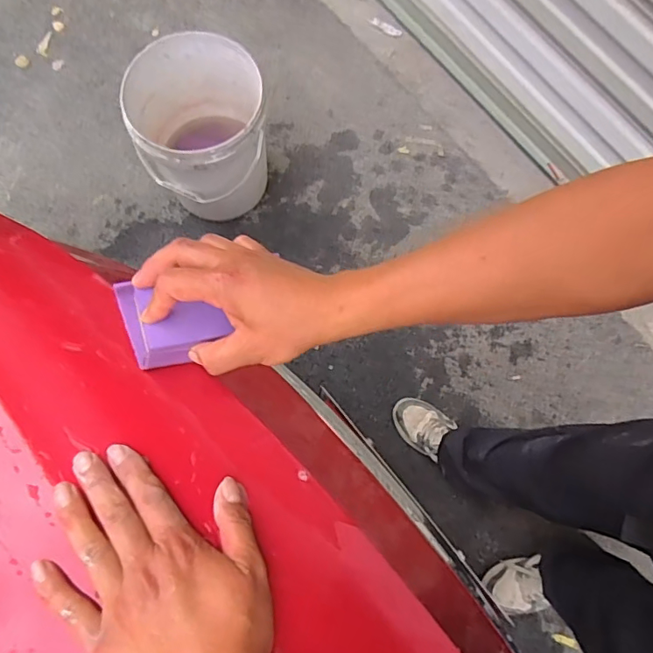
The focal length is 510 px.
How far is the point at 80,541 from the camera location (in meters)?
0.320

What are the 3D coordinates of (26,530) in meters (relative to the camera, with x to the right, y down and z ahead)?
(-0.195, 0.132, 0.333)

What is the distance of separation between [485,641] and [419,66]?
5.114 ft

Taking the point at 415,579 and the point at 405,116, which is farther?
the point at 405,116

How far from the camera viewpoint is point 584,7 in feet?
3.705

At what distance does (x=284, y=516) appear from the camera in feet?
1.201

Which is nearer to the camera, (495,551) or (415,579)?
(415,579)

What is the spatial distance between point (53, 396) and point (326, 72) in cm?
145.9

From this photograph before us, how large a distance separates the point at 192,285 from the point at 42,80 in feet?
5.259

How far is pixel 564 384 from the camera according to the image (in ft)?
4.426

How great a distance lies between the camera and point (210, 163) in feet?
3.621

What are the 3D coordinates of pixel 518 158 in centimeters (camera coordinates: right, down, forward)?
(56.9, -49.7, 152.2)

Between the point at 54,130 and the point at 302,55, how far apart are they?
77.9 cm

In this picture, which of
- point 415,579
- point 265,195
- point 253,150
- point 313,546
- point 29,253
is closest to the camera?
point 313,546

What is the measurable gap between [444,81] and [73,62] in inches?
45.00

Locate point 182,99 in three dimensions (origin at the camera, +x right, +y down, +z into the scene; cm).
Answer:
(-36.5, -57.6, 130.3)

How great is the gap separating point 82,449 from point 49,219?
4.560ft

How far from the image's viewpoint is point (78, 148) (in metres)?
1.513

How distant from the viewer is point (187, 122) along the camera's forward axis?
1359 millimetres

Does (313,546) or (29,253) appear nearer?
(313,546)

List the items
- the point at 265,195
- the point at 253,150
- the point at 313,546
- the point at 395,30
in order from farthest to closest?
1. the point at 395,30
2. the point at 265,195
3. the point at 253,150
4. the point at 313,546

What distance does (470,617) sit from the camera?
51.9cm

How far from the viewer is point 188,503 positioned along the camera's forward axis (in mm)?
354
